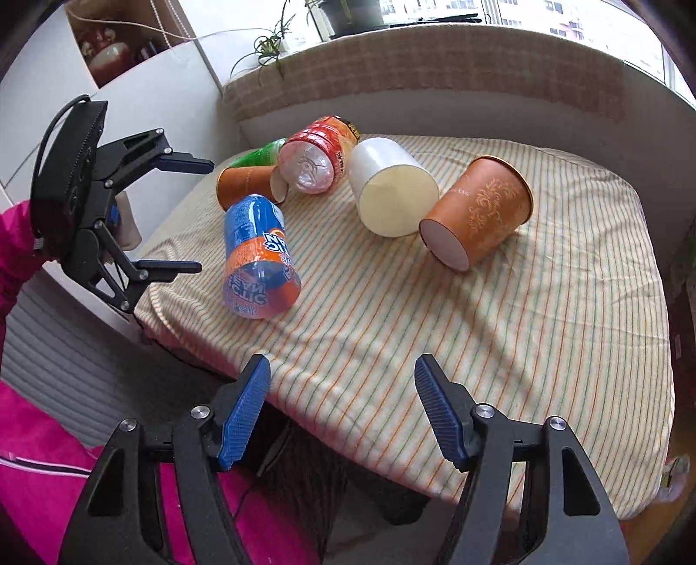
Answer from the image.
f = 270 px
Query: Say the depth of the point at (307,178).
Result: roughly 31.5 cm
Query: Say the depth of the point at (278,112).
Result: roughly 55.7 cm
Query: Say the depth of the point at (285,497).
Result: roughly 28.9 cm
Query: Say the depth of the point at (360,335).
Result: roughly 19.4 cm
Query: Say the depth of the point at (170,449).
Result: roughly 5.8 cm
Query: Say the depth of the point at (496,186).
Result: roughly 16.4 cm
